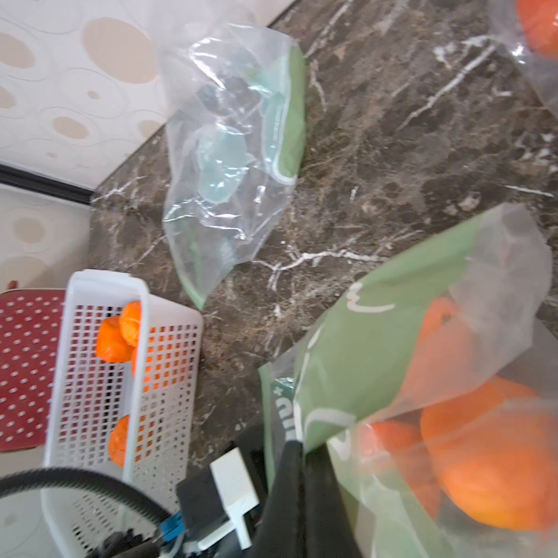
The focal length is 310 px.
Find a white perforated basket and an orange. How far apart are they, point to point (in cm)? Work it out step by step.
White perforated basket: at (97, 392), depth ≈ 51.8 cm
Orange: at (112, 349), depth ≈ 47.1 cm
Gap in the image plane ≈ 9.4 cm
Depth gap = 51.8 − 47.1 = 4.7 cm
Total distance = √(gap in the image plane² + depth gap²) = √(9.4² + 4.7²) = 10.5 cm
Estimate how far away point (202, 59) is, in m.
0.26
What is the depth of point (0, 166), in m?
0.68
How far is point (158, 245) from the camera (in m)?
0.55
